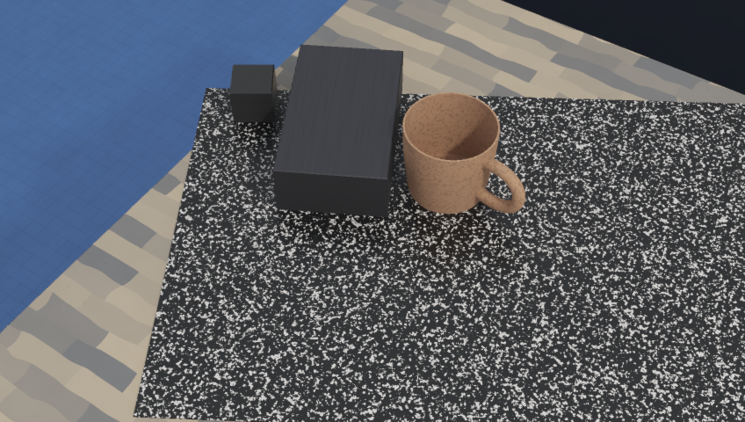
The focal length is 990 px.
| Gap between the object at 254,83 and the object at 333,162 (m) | 0.017 |
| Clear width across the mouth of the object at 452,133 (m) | 0.071 |
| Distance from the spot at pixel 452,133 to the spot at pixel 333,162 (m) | 0.110 |
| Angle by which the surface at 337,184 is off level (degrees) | 90 |
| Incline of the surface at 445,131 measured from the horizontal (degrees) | 84 |
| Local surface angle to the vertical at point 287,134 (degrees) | 90 |
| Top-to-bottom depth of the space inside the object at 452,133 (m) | 0.063 |
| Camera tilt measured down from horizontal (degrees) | 50 |
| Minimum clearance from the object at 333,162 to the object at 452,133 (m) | 0.008 |
